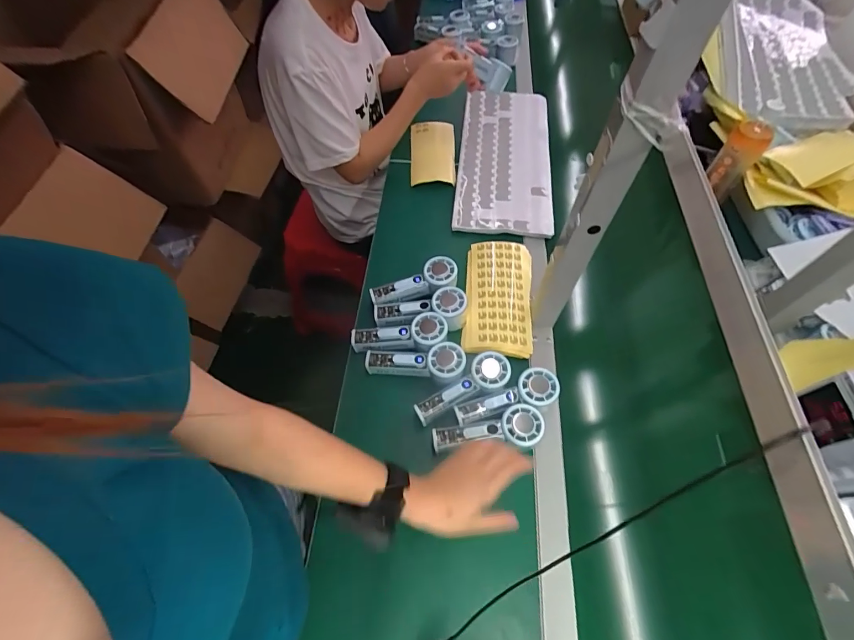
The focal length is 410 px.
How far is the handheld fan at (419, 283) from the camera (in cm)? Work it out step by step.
Endpoints: (371, 300), (457, 265)
Real span ≈ 15.9 cm
Span in the image = √((457 - 371)² + (300 - 265)²) = 93 px
Depth = focal length · real span / span in the image = 410 · 15.9 / 93 = 70.1 cm
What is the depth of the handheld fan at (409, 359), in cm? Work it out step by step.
Endpoints: (365, 361), (466, 361)
Real span ≈ 15.6 cm
Span in the image = 466 - 365 = 101 px
Depth = focal length · real span / span in the image = 410 · 15.6 / 101 = 63.3 cm
